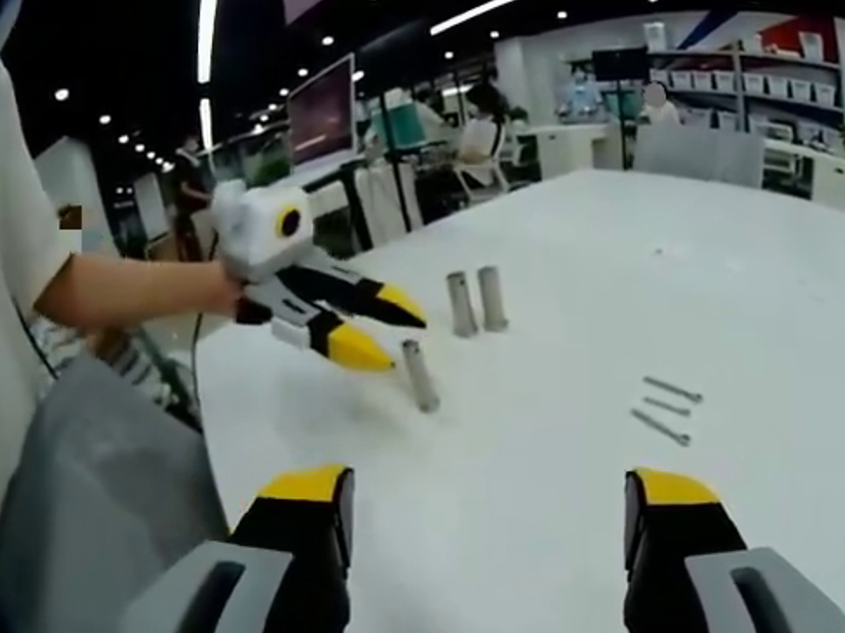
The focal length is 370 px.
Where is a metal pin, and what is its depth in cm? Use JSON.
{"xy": [496, 322], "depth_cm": 37.6}
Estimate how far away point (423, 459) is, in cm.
24.7
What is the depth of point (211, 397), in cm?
34.6
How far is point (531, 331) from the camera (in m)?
0.367
